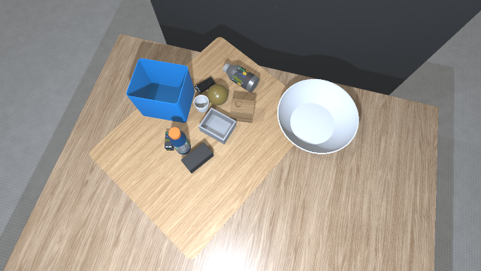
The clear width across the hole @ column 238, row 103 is 21 millimeters.
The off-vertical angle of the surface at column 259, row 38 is 0 deg.
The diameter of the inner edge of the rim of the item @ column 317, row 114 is 232 millimeters.
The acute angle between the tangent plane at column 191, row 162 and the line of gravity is 89 deg.
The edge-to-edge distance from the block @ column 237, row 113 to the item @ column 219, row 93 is 23 millimeters.
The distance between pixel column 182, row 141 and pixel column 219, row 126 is 156 millimeters.
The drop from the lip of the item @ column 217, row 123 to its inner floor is 34 millimeters.
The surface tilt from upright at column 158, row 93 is 90 deg.
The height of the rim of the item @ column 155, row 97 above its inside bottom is 131 millimeters.
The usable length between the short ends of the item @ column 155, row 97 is 143 millimeters.
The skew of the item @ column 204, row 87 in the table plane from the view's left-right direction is 34 deg.
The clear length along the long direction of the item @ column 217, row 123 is 81 millimeters.
